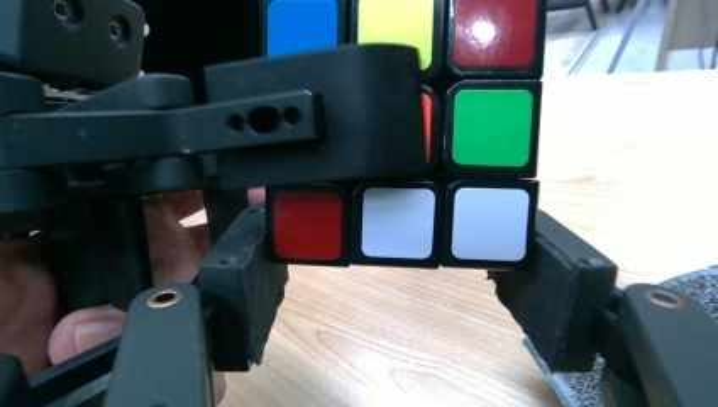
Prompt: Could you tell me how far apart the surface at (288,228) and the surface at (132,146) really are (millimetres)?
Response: Roughly 32 millimetres.

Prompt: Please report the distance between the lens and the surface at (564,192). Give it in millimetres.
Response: Roughly 296 millimetres.

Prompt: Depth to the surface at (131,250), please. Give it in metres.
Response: Roughly 0.099 metres.

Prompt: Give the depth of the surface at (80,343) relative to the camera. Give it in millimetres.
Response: Roughly 110 millimetres.

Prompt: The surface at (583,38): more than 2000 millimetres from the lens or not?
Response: Yep.

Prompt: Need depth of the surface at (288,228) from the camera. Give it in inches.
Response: Roughly 3.1 inches.

